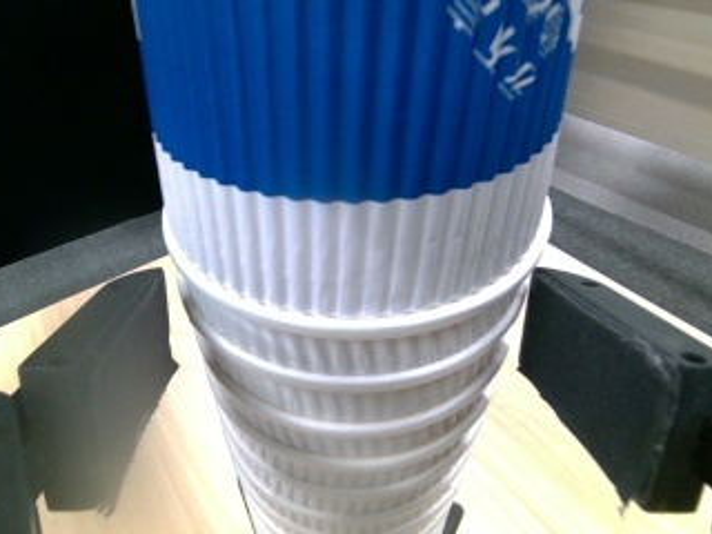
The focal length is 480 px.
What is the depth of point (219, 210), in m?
0.065
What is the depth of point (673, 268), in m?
1.295
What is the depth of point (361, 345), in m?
0.071
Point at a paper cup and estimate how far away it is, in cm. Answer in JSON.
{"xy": [357, 116], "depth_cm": 5.3}
